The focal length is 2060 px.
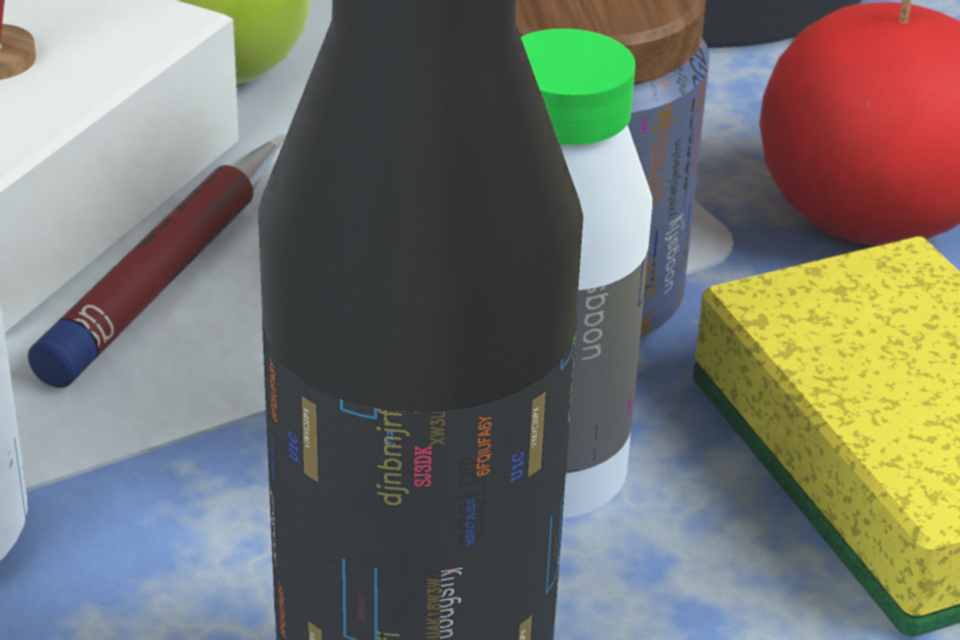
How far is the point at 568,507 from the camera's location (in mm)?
516

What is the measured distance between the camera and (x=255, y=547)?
50.6 centimetres

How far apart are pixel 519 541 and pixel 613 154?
4.26 inches

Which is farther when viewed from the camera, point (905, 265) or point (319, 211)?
point (905, 265)

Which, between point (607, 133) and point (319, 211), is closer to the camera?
point (319, 211)

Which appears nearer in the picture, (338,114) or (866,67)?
(338,114)

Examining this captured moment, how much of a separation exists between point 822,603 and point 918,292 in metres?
0.098

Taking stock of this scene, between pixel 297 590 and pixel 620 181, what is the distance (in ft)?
0.409

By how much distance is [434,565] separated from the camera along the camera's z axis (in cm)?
39.1

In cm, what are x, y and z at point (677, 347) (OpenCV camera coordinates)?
(5.5, 0.8, 57.7)

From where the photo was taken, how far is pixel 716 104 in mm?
684

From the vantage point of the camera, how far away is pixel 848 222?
595mm

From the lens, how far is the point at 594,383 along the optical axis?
1.622 feet

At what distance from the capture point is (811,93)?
1.923 ft

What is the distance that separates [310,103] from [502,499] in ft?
0.277

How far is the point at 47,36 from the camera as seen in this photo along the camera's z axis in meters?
0.610

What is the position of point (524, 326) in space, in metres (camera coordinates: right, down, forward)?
(0.008, 0.001, 0.366)
